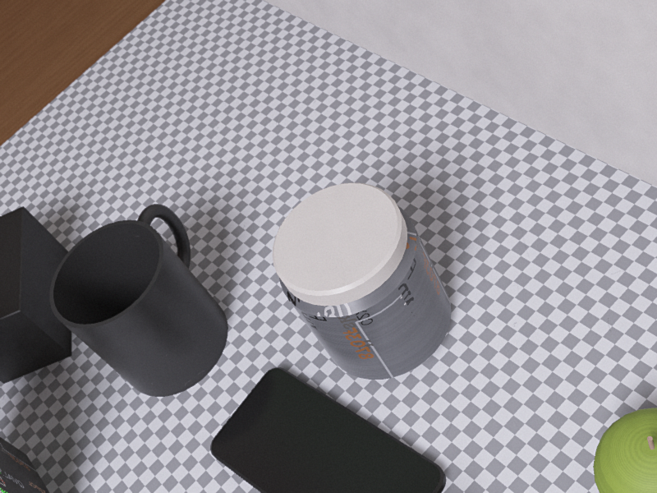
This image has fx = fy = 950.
(1) distance from camera to the phone at (315, 445)? [inches] Use a full sentence.
Solution: Relative to the camera, the phone at (315, 445) sits at a depth of 23.3 in.
(2) Estimate the distance between the camera and the box at (29, 297). [inches] Use a full sentence.
Solution: In this image, the depth of the box at (29, 297) is roughly 27.4 in.
(3) When you look at this picture and think about how far things are from the camera, which would you say is nearer, pixel (390, 454) or pixel (43, 215)? Use a full sentence.
Solution: In this photo, of pixel (390, 454) and pixel (43, 215), the one closer to the camera is pixel (390, 454).
(4) camera to the mug at (158, 322) distance pls
[inches] Tell me briefly.
Solution: The mug at (158, 322) is at a depth of 24.2 in.
(5) Determine whether pixel (590, 425) or pixel (457, 154) is closer to the camera. Use a full sentence.
Solution: In this photo, of pixel (590, 425) and pixel (457, 154), the one closer to the camera is pixel (590, 425).
(6) what is distance of the jar at (362, 280) to the camera
[inches] Use a full sentence.
Solution: Judging by eye, the jar at (362, 280) is 21.0 in from the camera.
(7) Is pixel (323, 258) or is pixel (22, 102) the farther one from the camera? Use a full sentence.
Solution: From the camera's viewpoint, the farther of pixel (323, 258) and pixel (22, 102) is pixel (22, 102).
